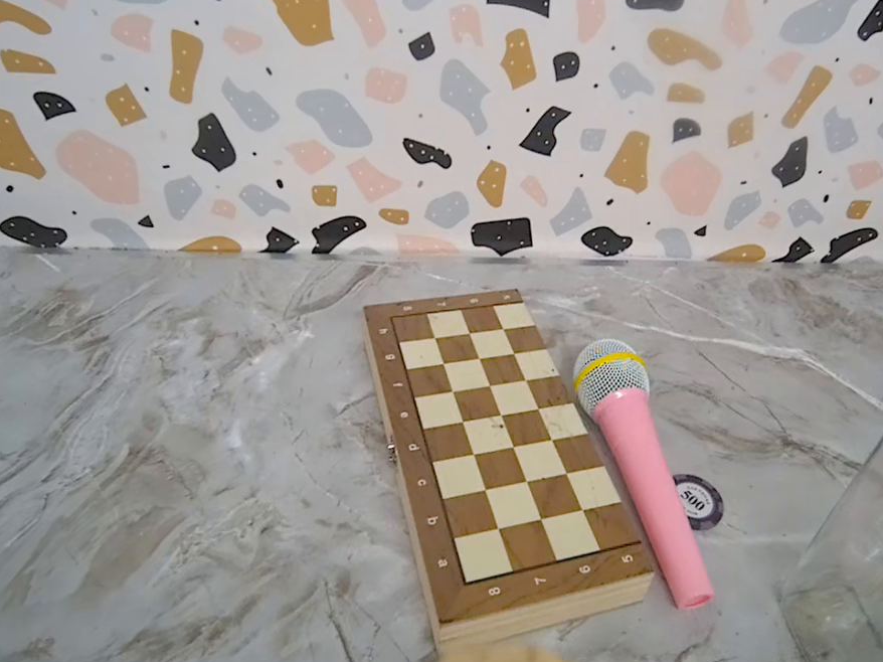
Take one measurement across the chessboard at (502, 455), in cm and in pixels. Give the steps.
True size ≈ 12.2 cm
Edge pixels: (398, 481), (590, 435)
Size in pixels = √((590 - 398)² + (481 - 435)²) = 197 px
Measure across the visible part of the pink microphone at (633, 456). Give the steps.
True size ≈ 16.5 cm
Edge pixels: (598, 340), (680, 608)
Size in pixels = √((680 - 598)² + (608 - 340)²) = 280 px
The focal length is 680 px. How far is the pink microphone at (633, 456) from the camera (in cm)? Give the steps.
Distance = focal length · true size / size in pixels = 680 · 16.5 / 280 = 40.1 cm
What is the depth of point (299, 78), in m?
0.515
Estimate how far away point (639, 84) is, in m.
0.546
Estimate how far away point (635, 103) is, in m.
0.555
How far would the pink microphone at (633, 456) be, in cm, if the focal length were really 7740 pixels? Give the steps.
Distance = focal length · true size / size in pixels = 7740 · 16.5 / 280 = 456.1 cm
